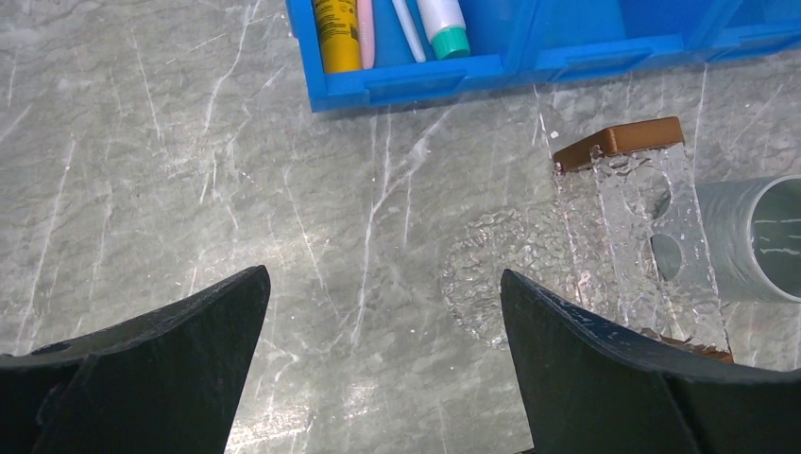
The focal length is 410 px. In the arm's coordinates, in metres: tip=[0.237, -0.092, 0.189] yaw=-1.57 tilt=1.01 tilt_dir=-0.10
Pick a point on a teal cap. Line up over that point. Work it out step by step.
Teal cap: pixel (449, 43)
Spot straight below the gripper: (356, 276)
Offset right in the image ~ 0.064 m
Offset up in the image ~ 0.179 m
Image right, in the arm's axes = (cos(yaw), sin(yaw)) = (cos(-1.57), sin(-1.57)) = (0.001, -1.000)
Image up, in the arm's axes = (-sin(yaw), cos(yaw)) = (1.000, 0.001)
Move = offset right * image right + offset up * image up = 0.064 * (0.001, -1.000) + 0.179 * (1.000, 0.001) = (0.179, -0.064) m
New position = tip + move = (0.237, -0.092) + (0.179, -0.064) = (0.416, -0.156) m
Length of the move = sqrt(0.179**2 + (-0.064)**2) = 0.190 m
Lined up before moving (within 0.02 m)? 0.190 >= 0.02, so no
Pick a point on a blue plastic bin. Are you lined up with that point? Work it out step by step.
Blue plastic bin: pixel (540, 40)
Spot straight below the gripper: (356, 276)
Offset right in the image ~ 0.118 m
Offset up in the image ~ 0.163 m
Image right, in the arm's axes = (cos(yaw), sin(yaw)) = (cos(-1.57), sin(-1.57)) = (0.001, -1.000)
Image up, in the arm's axes = (-sin(yaw), cos(yaw)) = (1.000, 0.001)
Move = offset right * image right + offset up * image up = 0.118 * (0.001, -1.000) + 0.163 * (1.000, 0.001) = (0.163, -0.118) m
New position = tip + move = (0.237, -0.092) + (0.163, -0.118) = (0.400, -0.210) m
Length of the move = sqrt(0.163**2 + (-0.118)**2) = 0.201 m
Lined up (within 0.02 m)? 0.201 >= 0.02, so no
